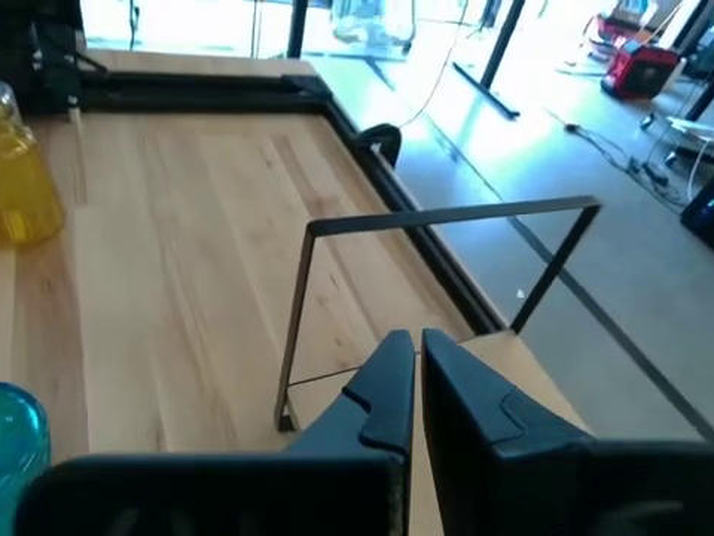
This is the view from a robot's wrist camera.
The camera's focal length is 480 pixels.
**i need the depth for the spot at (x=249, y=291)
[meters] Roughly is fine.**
0.43

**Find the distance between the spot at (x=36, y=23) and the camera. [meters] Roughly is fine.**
0.54

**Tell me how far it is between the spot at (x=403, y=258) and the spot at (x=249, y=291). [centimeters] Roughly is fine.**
17

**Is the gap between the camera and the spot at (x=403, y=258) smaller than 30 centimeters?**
No

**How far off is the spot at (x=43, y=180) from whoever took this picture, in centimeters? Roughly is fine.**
39

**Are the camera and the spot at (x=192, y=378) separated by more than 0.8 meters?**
No

